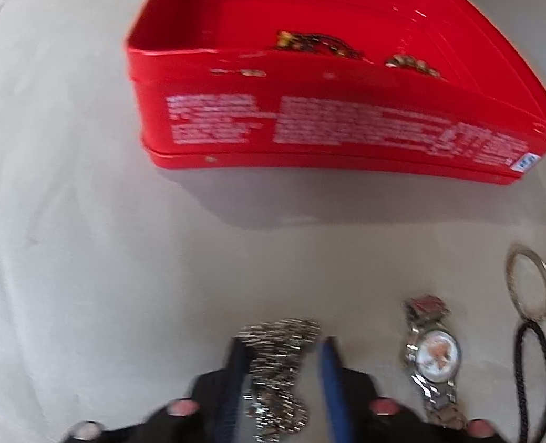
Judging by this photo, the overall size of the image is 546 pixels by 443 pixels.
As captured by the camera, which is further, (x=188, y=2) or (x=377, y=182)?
(x=188, y=2)

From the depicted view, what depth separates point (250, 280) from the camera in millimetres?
131

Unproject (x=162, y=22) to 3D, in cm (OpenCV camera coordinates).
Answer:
(-6.0, -11.1, 14.5)

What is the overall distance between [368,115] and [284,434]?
5.29 inches

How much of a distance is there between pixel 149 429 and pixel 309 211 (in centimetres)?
11.4

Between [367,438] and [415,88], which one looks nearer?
[367,438]

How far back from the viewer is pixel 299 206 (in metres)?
0.151

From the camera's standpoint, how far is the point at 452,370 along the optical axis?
0.389 feet

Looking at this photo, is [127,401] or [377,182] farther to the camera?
[377,182]

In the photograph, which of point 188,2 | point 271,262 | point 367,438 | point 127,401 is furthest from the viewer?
point 188,2

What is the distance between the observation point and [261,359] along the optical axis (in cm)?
11.5

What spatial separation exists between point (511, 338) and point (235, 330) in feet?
0.495

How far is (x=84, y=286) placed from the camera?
118 millimetres

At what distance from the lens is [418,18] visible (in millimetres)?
276

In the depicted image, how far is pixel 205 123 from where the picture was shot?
0.413ft

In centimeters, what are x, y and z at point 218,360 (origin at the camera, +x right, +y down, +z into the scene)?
(-2.1, 5.2, 11.4)

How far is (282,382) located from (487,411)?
0.110 metres

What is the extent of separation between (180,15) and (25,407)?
0.260 m

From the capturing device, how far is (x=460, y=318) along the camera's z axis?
13.6 centimetres

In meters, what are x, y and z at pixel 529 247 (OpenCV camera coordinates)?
(0.174, 0.011, 0.168)

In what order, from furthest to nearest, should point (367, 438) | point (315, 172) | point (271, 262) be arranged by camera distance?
point (315, 172) → point (271, 262) → point (367, 438)

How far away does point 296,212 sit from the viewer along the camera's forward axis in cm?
14.9

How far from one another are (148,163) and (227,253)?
0.062 m
